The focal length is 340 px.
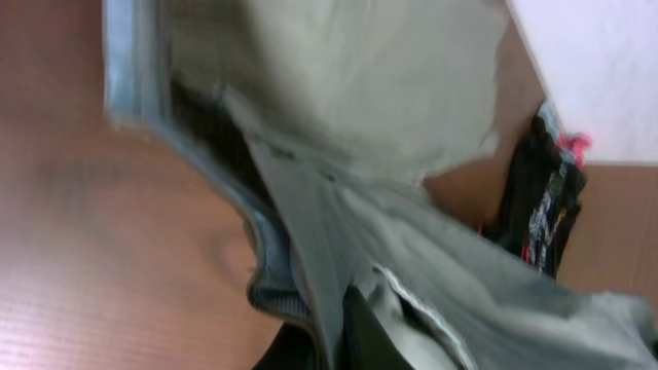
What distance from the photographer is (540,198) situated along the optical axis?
2.378 feet

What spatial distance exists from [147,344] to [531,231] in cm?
71.6

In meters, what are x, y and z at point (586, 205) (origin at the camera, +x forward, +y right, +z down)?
(0.868, 0.670, 0.051)

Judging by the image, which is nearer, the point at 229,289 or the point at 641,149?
the point at 229,289

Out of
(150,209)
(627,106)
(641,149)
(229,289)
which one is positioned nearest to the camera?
(150,209)

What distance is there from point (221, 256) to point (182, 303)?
4.7cm

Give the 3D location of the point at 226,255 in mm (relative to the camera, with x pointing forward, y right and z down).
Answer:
(290, -91, 61)

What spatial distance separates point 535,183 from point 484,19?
0.376m

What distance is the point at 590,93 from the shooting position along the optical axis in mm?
701

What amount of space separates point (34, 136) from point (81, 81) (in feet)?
0.143

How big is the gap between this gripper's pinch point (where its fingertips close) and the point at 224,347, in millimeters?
251

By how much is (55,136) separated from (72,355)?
0.148 meters

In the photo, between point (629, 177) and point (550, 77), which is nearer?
point (550, 77)

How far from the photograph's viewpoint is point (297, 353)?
6.1cm

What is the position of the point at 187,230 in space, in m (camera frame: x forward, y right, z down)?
(0.267, -0.115, 0.036)

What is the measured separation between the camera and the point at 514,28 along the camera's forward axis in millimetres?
599

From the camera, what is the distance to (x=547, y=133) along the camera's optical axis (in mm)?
696

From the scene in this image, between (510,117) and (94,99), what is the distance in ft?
2.117

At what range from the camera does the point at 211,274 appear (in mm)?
283

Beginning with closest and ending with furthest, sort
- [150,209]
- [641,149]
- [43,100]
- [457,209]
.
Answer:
[43,100] → [150,209] → [457,209] → [641,149]

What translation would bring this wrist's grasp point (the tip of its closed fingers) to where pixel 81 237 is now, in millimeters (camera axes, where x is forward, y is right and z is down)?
(127, -167, 1)

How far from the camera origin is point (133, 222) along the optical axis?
241 millimetres

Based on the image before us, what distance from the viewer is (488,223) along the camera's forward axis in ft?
2.013

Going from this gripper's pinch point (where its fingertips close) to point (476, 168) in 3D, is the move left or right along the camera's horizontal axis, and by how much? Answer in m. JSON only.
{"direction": "right", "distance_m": 0.245}

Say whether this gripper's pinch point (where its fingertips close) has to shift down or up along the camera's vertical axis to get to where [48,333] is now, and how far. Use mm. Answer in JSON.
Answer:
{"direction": "down", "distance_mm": 63}

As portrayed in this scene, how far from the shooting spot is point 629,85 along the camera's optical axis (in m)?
0.650

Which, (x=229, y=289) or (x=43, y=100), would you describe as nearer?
(x=43, y=100)
